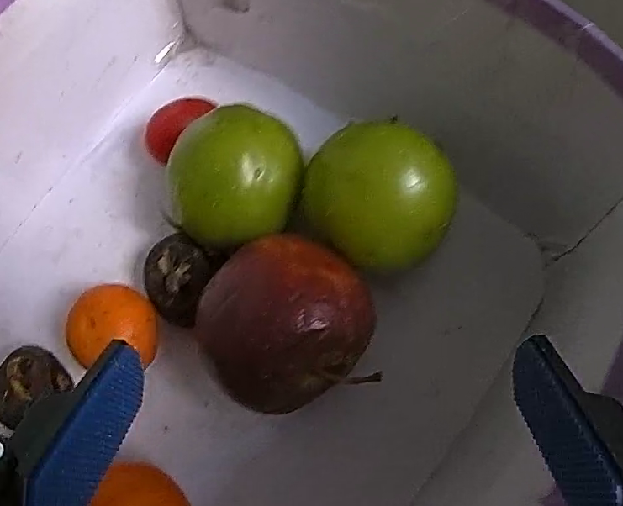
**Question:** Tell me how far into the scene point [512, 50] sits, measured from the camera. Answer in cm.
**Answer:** That's 16.6cm.

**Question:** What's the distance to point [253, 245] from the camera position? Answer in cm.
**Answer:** Somewhere near 19.6cm.

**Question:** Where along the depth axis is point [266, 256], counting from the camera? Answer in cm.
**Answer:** About 18.8cm.

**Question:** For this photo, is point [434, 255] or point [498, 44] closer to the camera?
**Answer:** Should be point [498, 44].

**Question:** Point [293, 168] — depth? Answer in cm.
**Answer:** It's 20.8cm away.

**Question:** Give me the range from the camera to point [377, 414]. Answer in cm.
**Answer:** It's roughly 20.8cm from the lens.

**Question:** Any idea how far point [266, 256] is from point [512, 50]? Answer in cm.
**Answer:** Around 11.7cm, point to point.

